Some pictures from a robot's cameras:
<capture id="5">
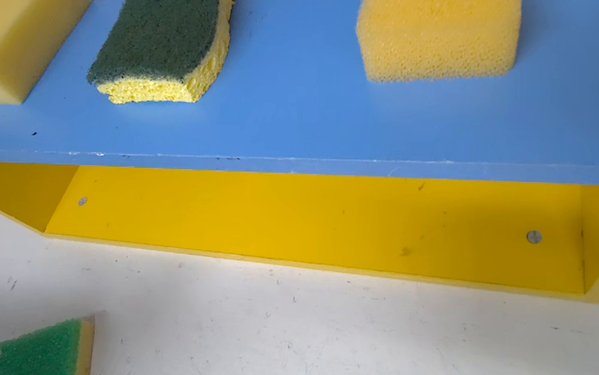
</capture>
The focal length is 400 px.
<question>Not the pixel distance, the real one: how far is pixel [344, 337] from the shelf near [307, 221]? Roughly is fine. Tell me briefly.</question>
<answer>Just about 4 inches.</answer>
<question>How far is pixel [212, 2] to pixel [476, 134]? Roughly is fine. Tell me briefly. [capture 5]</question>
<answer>Just about 7 inches.</answer>
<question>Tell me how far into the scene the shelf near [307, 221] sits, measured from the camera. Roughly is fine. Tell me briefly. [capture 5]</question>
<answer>About 13 inches.</answer>
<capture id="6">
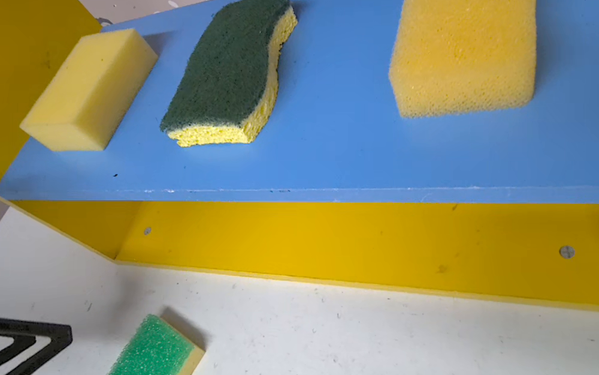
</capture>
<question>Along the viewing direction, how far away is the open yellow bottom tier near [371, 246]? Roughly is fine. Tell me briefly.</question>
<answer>Roughly 13 inches.</answer>
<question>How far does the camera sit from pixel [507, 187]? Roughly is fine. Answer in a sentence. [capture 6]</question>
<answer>Pixel [507, 187] sits about 7 inches away.</answer>
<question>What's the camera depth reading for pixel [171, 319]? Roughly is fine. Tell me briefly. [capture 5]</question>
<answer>Somewhere near 14 inches.</answer>
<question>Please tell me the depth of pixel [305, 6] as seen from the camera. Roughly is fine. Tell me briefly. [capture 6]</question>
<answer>Roughly 13 inches from the viewpoint.</answer>
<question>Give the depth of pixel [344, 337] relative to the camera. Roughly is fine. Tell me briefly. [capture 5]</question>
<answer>Around 11 inches.</answer>
